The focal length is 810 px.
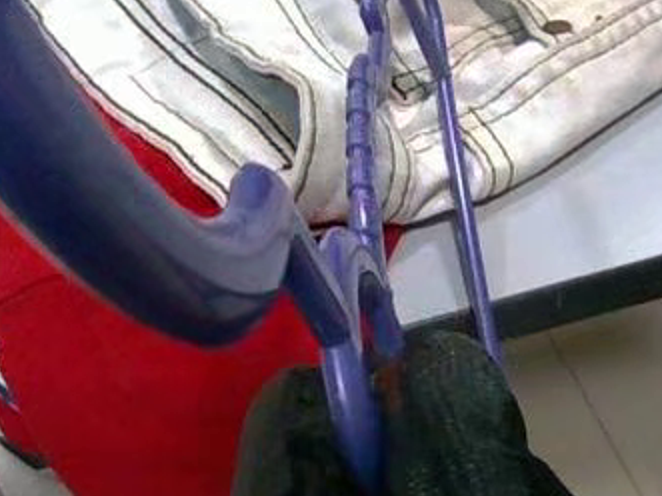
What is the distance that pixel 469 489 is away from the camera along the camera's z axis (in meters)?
0.06

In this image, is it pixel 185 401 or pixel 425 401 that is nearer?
pixel 425 401

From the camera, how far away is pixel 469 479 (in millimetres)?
62

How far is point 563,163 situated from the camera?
22.2 cm

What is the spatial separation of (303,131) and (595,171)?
8.4 cm

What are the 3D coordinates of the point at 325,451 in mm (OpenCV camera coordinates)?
(-1, 18, 70)

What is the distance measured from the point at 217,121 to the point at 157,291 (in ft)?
0.55

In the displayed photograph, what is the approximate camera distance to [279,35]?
0.22m

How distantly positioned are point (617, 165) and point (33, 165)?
201mm

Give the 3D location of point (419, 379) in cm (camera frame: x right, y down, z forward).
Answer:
(0.8, 1.2, 7.4)

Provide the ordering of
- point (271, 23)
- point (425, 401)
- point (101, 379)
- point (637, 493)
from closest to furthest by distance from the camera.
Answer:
point (425, 401)
point (101, 379)
point (271, 23)
point (637, 493)

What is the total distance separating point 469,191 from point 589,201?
0.04 metres

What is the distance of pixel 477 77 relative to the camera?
0.22 metres

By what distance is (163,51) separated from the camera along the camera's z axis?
0.776 feet

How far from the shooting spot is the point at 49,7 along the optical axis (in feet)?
0.87

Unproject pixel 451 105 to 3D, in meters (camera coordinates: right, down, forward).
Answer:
(0.030, -0.036, 0.210)

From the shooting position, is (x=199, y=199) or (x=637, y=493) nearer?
(x=199, y=199)

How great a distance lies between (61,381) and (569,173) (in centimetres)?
14.0

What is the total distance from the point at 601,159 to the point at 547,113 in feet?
0.07

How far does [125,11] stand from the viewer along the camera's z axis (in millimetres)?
251

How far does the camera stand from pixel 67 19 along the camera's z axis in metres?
0.26

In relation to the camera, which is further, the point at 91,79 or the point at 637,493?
the point at 637,493

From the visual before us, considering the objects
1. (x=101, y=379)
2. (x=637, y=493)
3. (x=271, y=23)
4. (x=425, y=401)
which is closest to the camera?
(x=425, y=401)
